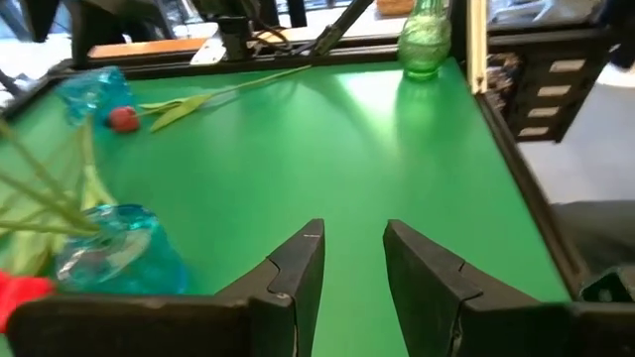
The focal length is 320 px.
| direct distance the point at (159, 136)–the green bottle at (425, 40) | 40.5 centimetres. |
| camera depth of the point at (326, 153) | 39.6 centimetres. |
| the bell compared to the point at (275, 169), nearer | Bell not found. |
